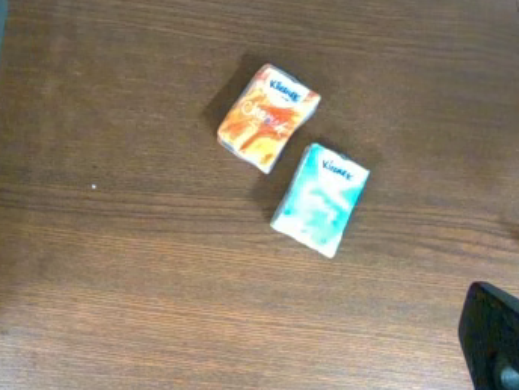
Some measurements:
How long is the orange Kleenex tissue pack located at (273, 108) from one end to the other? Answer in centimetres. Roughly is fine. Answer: 8
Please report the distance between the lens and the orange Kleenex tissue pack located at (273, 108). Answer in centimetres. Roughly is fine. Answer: 40
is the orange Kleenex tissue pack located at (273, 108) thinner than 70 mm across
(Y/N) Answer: Y
